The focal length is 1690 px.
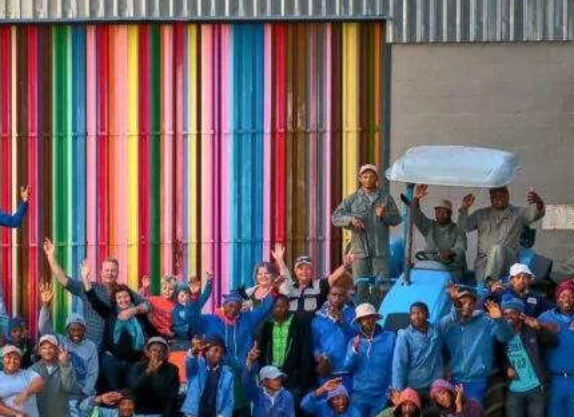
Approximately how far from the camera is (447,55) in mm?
20070

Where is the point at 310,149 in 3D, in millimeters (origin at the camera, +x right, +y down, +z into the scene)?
(282, -718, 20425)

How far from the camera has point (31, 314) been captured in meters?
20.2

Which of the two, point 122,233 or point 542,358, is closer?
point 542,358

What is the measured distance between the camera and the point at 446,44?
20.1 metres

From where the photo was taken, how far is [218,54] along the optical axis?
66.2 feet

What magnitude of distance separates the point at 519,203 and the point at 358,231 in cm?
417

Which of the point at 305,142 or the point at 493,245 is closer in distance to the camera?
the point at 493,245

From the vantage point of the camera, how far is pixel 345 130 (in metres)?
20.4

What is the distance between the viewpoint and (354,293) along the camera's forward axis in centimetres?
1648

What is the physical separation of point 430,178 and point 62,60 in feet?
19.8

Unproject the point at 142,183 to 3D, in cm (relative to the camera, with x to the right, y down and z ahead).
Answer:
(-174, -30, 2030)

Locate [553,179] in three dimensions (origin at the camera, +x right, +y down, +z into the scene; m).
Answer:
(3.15, -0.34, 20.03)

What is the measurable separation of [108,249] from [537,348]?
7.02 metres

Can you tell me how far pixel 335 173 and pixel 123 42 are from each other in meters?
2.99

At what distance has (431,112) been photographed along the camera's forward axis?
2004 centimetres

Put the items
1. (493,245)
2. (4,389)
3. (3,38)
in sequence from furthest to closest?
1. (3,38)
2. (493,245)
3. (4,389)

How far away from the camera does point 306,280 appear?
15.8m

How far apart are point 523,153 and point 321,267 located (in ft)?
9.19

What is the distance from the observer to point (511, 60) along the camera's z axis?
65.9 feet

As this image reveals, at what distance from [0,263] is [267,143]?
11.5ft

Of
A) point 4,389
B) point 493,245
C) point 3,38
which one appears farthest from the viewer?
point 3,38
